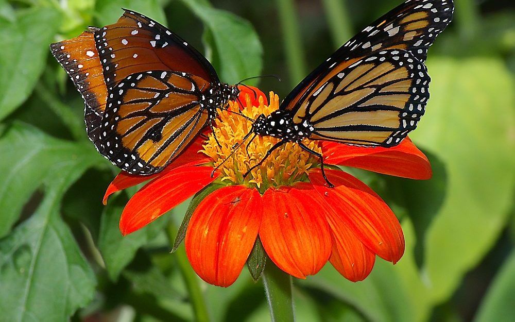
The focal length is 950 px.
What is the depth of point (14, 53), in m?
0.25
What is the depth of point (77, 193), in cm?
27.0
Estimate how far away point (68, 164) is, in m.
0.26
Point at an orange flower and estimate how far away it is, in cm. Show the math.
Pixel: (276, 201)
Edge pixels: (106, 193), (428, 178)
Size in the image = √((428 − 106)² + (193 − 178)²) = 322 px
Physical size ≈ 7.5 cm
Depth = focal length × physical size ÷ size in the image = 950 × 7.5 ÷ 322 = 22.1 cm
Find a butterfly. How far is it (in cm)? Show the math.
Pixel: (141, 91)
Edge pixels: (76, 37), (194, 136)
Size in the image = √((194 − 76)² + (136 − 37)²) = 154 px
Physical size ≈ 4.0 cm
Depth = focal length × physical size ÷ size in the image = 950 × 4.0 ÷ 154 = 24.7 cm
